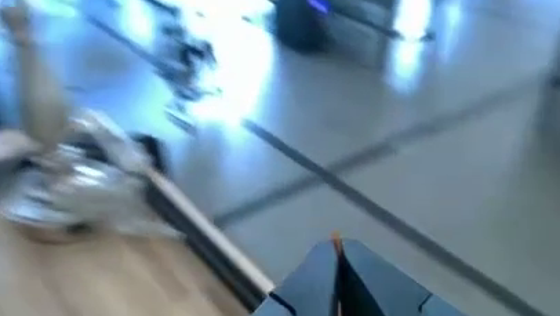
Where along the depth axis is point (239, 39), counting from the camera?
1: 12 ft 2: 57 ft 3: 6 ft 4: 26 ft

1

From the camera's point of view, which is nearer: point (242, 13) or point (393, 146)?
1: point (242, 13) 2: point (393, 146)

2

I need to know: is point (197, 129) nearer the camera than point (477, 238) is?
1: Yes 2: No

2

How much deeper does point (262, 42) sit in the image than point (435, 109)?
1: 5 ft 2: 3 ft 3: 9 ft

2

